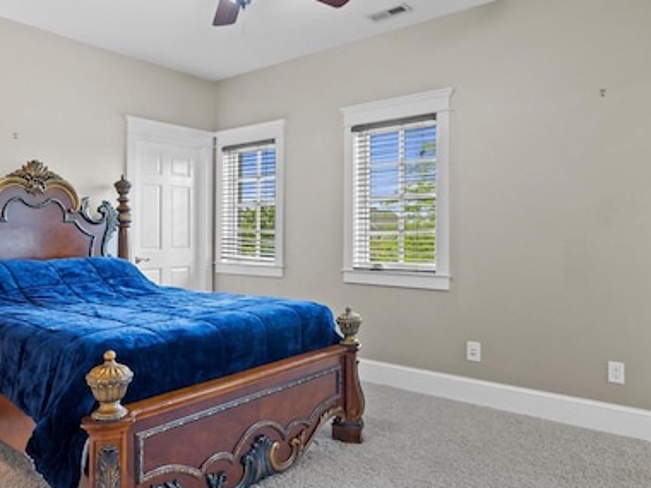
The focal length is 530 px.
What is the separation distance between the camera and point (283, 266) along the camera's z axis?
16.3ft

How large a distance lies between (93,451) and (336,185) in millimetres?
3258

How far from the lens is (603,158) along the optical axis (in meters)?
3.51

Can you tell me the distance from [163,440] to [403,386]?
2.56m

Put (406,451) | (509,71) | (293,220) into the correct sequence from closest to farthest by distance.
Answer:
(406,451), (509,71), (293,220)

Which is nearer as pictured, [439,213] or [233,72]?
[439,213]

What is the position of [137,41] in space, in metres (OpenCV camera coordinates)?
(-1.56, -1.68, 4.26)

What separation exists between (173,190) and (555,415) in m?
3.64

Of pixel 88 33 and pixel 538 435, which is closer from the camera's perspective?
pixel 538 435

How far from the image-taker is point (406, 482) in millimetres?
2591

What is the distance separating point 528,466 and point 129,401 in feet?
6.71

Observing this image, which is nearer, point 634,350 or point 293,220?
point 634,350

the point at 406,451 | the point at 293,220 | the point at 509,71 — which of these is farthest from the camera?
the point at 293,220

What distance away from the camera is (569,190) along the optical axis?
11.9 feet

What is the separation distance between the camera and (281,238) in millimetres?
4956

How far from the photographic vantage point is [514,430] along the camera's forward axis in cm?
339

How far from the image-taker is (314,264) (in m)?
4.76

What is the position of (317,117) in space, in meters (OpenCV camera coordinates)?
(-0.09, -1.12, 4.73)

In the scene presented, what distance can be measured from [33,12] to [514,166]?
141 inches

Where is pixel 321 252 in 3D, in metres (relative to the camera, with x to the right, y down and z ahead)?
(-0.06, 0.07, 4.73)

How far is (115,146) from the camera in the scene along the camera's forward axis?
450 cm

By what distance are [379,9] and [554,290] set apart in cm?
226

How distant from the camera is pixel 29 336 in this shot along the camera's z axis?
7.10ft
